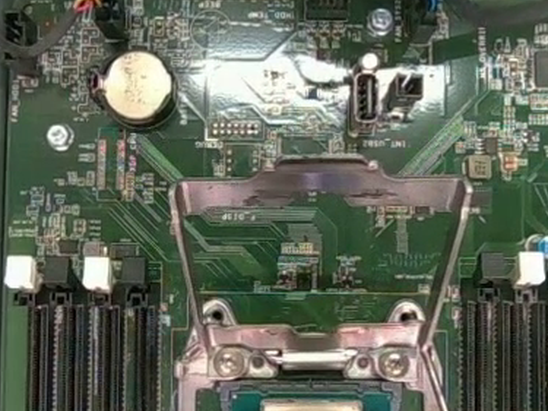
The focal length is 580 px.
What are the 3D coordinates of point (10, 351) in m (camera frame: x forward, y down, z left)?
(0.165, 0.042, 0.076)

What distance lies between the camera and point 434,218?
170mm

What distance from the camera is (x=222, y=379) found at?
16.0 cm

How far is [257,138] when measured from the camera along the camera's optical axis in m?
0.173

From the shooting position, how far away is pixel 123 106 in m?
0.169

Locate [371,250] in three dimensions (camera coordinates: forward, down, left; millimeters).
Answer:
(169, 13, -29)

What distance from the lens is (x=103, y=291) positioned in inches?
6.10

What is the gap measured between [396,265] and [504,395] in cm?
4.8

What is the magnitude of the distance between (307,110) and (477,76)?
2.04 inches

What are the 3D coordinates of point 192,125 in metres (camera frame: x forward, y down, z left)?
(0.174, -0.024, 0.024)

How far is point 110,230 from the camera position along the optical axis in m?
0.171

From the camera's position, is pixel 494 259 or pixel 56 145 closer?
pixel 494 259

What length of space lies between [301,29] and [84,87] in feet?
0.220

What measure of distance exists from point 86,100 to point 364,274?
0.097m

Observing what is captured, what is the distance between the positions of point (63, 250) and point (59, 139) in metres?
0.033

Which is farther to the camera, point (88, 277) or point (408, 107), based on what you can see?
point (408, 107)

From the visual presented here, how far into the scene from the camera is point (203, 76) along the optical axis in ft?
0.577

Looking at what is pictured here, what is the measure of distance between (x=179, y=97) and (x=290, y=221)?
0.050 metres

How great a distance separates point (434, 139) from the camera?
17.2cm

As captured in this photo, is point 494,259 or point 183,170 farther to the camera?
point 183,170

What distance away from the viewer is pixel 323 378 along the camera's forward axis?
0.160 meters
